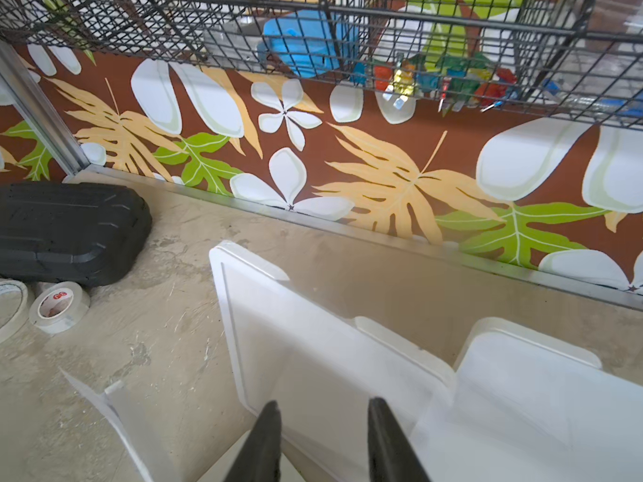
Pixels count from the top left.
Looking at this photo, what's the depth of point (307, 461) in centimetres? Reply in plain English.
Relative to the camera, point (307, 461) sits at a depth of 31.9 centimeters.
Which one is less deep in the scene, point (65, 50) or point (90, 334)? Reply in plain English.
Of the two, point (65, 50) and point (90, 334), the one nearest the camera is point (90, 334).
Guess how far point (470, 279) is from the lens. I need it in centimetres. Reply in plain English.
The image puts point (470, 279) at a depth of 43.7 centimeters.
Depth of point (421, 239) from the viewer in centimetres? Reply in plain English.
The camera sees point (421, 239) at a depth of 49.8 centimeters.
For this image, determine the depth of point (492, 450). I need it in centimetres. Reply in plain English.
In this image, the depth of point (492, 450) is roughly 21.4 centimeters.
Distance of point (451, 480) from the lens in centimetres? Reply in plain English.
The depth of point (451, 480) is 25.3 centimeters.
